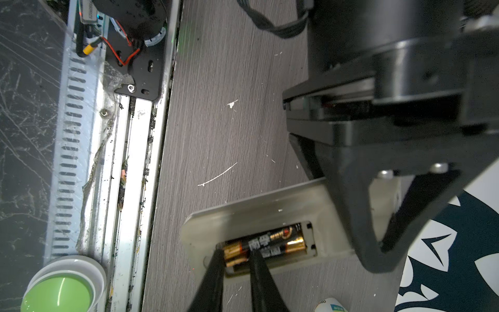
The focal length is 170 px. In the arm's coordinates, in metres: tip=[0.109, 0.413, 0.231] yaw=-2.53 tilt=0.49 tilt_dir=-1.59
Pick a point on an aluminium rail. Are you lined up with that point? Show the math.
Aluminium rail: pixel (140, 135)
Spot straight below the gripper: (232, 249)
Gap right in the picture ≈ -0.085 m
Gap up in the picture ≈ 0.069 m
Picture right, in the arm's axes = (cos(yaw), sin(yaw)) = (cos(-2.53), sin(-2.53)) = (-0.819, -0.574)
Picture up, in the arm's axes = (-sin(yaw), cos(yaw)) = (0.574, -0.819)
Move = gap right × picture right + gap up × picture up = -0.085 × (-0.819, -0.574) + 0.069 × (0.574, -0.819) = (0.109, -0.008) m
Goal = tip + move = (0.109, 0.413) + (0.109, -0.008) = (0.218, 0.405) m
Length of the move = √(0.109² + (-0.008)²) = 0.109 m
Lined up (within 0.02 m)? 0.109 ≥ 0.02, so no
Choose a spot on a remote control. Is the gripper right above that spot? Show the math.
Remote control: pixel (269, 211)
Spot straight below the gripper: (232, 249)
Gap right in the picture ≈ 0.020 m
Gap up in the picture ≈ 0.021 m
Picture right, in the arm's axes = (cos(yaw), sin(yaw)) = (cos(-2.53), sin(-2.53)) = (-0.819, -0.574)
Picture up, in the arm's axes = (-sin(yaw), cos(yaw)) = (0.574, -0.819)
Move = gap right × picture right + gap up × picture up = 0.020 × (-0.819, -0.574) + 0.021 × (0.574, -0.819) = (-0.004, -0.029) m
Goal = tip + move = (0.109, 0.413) + (-0.004, -0.029) = (0.105, 0.384) m
Length of the move = √((-0.004)² + (-0.029)²) = 0.029 m
Lined up (within 0.02 m)? 0.029 ≥ 0.02, so no
